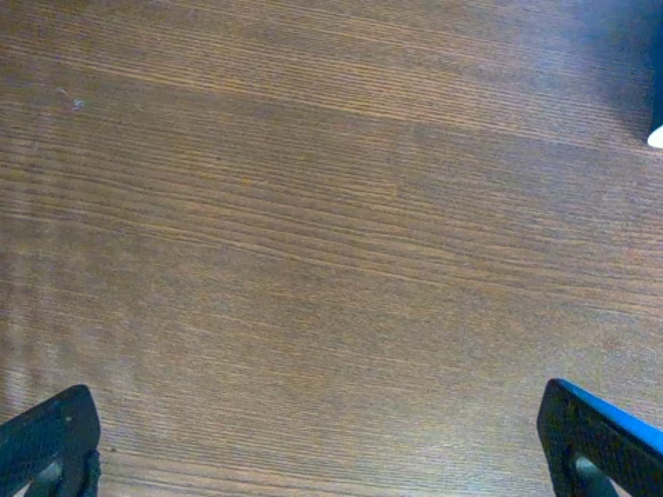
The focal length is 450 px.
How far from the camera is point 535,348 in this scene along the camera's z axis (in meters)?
0.29

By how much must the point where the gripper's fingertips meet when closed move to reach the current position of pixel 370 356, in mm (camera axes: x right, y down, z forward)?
(28, 36, 196)

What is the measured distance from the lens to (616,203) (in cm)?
29.6

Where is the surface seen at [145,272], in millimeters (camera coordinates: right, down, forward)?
(-123, 16, 293)

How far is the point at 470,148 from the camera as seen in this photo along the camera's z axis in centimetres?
29.7

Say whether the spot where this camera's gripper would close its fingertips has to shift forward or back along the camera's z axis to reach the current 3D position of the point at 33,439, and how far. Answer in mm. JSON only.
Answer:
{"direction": "back", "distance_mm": 22}

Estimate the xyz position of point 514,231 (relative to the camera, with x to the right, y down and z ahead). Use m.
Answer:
(0.119, -0.011, 0.295)

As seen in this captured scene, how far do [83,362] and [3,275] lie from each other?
8.0 cm

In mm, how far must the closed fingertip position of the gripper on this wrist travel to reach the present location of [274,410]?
210

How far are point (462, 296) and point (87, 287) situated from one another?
24.6 centimetres

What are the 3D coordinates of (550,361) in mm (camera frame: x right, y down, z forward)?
(142, 73, 292)

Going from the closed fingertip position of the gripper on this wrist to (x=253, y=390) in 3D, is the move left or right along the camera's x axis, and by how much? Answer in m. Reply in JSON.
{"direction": "left", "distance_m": 0.048}

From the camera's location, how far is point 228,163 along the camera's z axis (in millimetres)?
296

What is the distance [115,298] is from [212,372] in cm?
8.0

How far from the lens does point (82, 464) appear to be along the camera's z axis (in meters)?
0.09

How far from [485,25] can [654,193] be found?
157mm

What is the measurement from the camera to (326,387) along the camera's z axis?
29.0cm

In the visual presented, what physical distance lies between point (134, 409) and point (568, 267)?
298mm

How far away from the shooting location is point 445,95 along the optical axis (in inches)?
11.76

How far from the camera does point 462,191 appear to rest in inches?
11.66

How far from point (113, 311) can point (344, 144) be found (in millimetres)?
188

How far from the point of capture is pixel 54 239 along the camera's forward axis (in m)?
0.29
